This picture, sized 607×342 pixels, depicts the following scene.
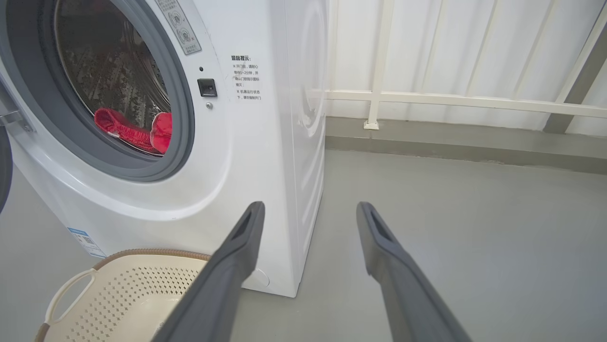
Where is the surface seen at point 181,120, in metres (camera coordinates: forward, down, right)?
(0.307, -0.066, -0.159)

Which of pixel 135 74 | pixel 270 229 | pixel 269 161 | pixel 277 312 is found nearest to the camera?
pixel 269 161

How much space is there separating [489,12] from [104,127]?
1140mm

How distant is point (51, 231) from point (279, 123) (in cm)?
88.5

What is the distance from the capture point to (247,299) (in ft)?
1.602

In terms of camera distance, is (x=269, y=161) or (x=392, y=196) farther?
(x=392, y=196)

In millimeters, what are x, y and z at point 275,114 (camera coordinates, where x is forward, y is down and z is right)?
(259, -62, -29)

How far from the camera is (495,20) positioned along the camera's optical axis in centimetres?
75.0

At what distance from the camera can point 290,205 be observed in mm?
352

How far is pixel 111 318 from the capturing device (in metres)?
0.443

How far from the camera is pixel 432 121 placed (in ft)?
3.323

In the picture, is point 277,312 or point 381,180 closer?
point 277,312

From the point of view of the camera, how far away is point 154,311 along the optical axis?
0.475m

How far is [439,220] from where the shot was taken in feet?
2.143

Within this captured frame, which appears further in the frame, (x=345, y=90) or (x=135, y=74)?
(x=345, y=90)

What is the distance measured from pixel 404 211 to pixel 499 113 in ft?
2.248

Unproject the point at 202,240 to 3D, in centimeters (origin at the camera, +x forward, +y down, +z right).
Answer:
(42.5, 12.9, -18.2)

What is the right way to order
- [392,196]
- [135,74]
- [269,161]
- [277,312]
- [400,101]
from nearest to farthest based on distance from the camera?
[269,161] < [277,312] < [135,74] < [392,196] < [400,101]

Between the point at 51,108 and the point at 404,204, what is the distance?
0.834 metres

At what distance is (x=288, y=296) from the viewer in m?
0.474

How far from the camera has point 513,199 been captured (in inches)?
27.74

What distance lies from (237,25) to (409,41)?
32.61 inches

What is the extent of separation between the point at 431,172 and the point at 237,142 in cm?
78.2
